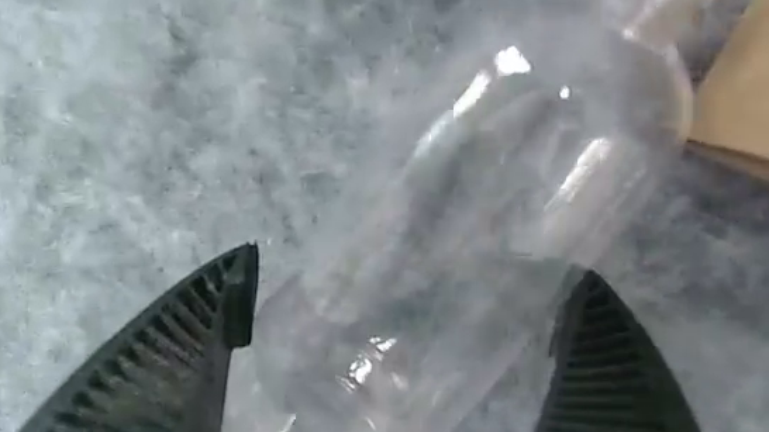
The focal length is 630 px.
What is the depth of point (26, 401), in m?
0.178
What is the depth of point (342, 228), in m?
0.154
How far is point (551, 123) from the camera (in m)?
0.139
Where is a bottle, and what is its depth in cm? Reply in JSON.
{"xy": [533, 145], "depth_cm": 13.9}
